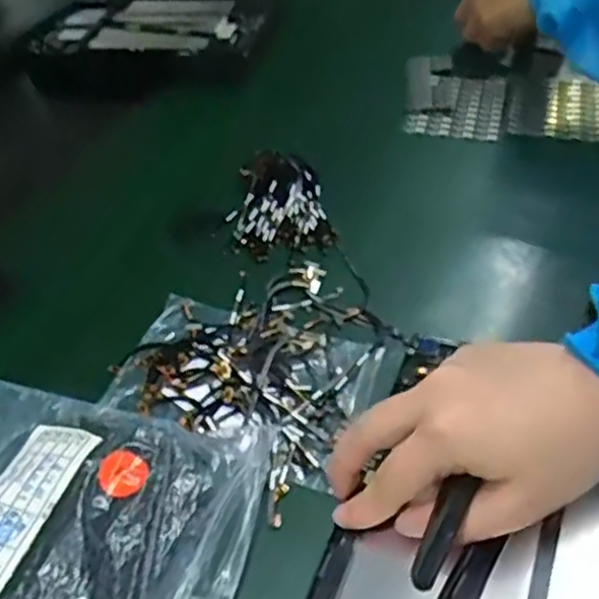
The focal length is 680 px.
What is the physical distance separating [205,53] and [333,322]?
373 millimetres

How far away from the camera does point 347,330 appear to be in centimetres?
42.1

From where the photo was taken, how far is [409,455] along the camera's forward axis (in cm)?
27.1

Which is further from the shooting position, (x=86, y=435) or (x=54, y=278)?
(x=54, y=278)

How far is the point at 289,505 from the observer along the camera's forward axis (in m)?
0.341

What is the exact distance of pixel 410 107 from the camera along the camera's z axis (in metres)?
0.592

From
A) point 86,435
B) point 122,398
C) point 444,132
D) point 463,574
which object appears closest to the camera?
point 463,574

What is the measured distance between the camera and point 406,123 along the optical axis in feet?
1.904

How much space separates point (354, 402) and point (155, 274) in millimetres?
176

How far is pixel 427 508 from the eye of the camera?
0.913ft

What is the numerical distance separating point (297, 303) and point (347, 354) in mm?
55

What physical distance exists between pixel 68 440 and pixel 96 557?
2.60 inches

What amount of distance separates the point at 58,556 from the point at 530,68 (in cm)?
60.7

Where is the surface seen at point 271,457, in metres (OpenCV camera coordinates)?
(-0.015, 0.083, 0.359)

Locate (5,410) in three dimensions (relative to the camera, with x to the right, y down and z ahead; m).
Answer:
(-0.163, 0.062, 0.375)

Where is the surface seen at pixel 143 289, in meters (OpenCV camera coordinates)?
(-0.108, -0.007, 0.466)

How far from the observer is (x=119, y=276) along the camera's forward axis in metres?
0.471

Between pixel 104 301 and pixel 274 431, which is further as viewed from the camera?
pixel 104 301

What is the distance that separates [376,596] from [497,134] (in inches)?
16.03

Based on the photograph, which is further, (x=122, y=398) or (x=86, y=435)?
(x=122, y=398)

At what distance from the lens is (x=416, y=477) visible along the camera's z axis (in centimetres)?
27.3

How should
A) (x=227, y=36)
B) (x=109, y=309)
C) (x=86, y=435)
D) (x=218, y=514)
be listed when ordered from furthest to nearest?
(x=227, y=36) > (x=109, y=309) > (x=86, y=435) > (x=218, y=514)

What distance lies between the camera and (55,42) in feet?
2.408
